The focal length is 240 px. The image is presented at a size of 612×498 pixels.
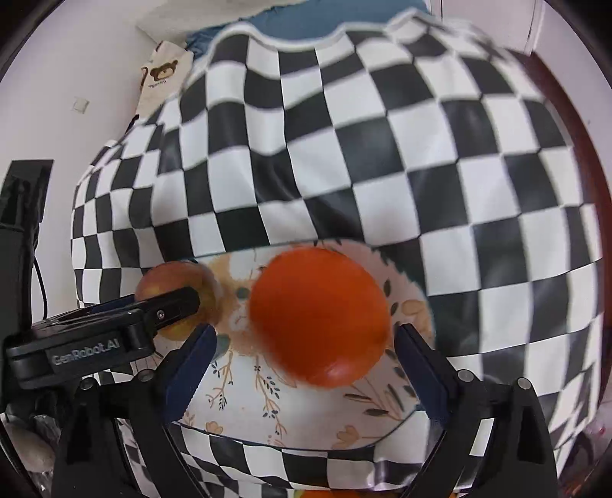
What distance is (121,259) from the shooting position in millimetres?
176

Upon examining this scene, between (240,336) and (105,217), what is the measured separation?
0.177 meters

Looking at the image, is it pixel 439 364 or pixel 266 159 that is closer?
pixel 439 364

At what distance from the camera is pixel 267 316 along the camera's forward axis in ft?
0.375

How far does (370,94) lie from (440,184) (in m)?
0.070

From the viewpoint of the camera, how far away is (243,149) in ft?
0.418

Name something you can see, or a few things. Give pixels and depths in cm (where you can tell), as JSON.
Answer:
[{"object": "blue cloth", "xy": [306, 23]}, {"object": "white floral bowl", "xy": [306, 413], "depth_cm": 14.0}, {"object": "apple", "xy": [172, 284], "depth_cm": 12.6}, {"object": "bear-print bag", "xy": [160, 76]}]

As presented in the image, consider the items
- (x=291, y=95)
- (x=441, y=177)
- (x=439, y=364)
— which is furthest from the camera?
(x=291, y=95)

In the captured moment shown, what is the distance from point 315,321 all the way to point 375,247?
0.059m

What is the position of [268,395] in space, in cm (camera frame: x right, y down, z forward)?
(-2.7, 9.8, 15.0)

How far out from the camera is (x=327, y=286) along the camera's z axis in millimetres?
109

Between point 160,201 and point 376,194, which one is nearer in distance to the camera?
point 376,194

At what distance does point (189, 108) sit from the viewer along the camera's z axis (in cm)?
13.4

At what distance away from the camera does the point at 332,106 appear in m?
0.129

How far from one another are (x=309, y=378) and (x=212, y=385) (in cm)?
10.5

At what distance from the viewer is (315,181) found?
0.137 m

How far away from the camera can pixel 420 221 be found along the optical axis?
0.122 meters

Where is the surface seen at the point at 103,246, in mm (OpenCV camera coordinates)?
(-203, -14, 173)
